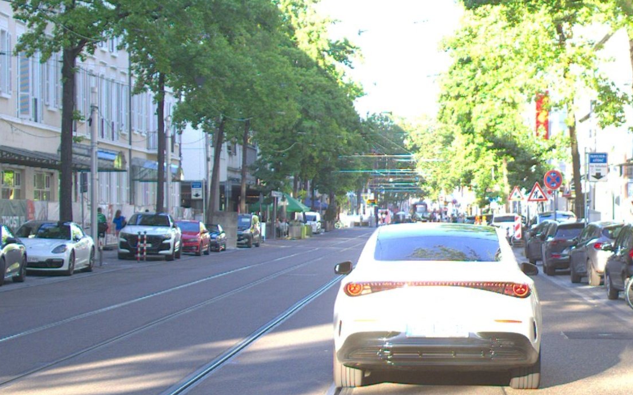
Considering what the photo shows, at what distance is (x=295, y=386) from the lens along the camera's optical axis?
17387mm

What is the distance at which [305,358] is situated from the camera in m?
20.6

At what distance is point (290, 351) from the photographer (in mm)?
21430

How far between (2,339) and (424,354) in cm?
969

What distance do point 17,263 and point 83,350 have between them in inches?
875

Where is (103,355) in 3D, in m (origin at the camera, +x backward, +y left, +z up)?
(-21.68, 2.34, -1.74)

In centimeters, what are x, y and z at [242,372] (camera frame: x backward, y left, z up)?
(-1889, 72, -167)

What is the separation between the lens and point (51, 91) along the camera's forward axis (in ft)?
234

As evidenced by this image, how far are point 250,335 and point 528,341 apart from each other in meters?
8.85

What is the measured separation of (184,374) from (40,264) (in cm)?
2861

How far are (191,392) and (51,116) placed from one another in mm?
56840

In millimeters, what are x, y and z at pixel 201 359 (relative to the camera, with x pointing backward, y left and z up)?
(-20421, 1195, -1679)

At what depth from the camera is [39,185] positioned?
7208 cm

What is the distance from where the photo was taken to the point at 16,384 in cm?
1815

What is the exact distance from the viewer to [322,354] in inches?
835

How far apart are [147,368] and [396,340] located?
436 cm

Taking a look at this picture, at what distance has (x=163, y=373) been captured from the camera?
1884cm

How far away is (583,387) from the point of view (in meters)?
17.2
